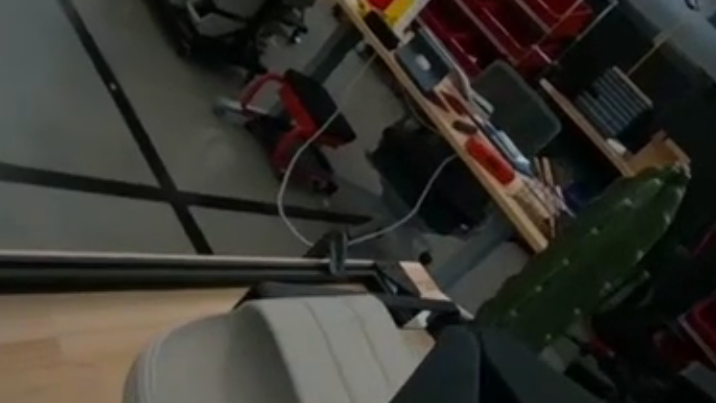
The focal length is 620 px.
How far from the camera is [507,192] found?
211.9 centimetres

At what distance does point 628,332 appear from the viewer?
4.016m

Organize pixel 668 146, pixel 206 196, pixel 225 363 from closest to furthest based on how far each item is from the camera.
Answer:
1. pixel 225 363
2. pixel 206 196
3. pixel 668 146

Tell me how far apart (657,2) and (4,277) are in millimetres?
5110

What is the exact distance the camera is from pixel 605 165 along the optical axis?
14.859ft

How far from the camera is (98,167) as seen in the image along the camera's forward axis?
216.0 centimetres

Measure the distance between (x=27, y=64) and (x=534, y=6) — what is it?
12.859 ft

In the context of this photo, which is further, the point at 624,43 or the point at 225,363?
the point at 624,43

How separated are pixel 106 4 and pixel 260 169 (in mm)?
1062

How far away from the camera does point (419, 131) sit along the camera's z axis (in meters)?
2.794

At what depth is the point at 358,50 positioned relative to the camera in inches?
128.25

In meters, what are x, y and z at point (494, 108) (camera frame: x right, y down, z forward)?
(0.646, -0.435, 2.922)

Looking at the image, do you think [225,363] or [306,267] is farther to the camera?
[306,267]

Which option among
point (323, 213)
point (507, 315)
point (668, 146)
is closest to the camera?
point (507, 315)

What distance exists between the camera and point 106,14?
9.897ft

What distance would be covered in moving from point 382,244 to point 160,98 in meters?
1.191

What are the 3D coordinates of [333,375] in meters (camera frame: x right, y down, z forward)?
(-0.011, 0.076, 0.270)

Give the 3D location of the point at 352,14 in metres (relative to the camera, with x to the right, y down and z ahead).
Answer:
(-0.015, -0.745, 2.571)

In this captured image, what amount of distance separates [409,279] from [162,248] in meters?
1.380

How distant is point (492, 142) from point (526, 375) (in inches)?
95.91

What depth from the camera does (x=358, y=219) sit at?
3.209 m

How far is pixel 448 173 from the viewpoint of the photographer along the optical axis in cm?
253.7
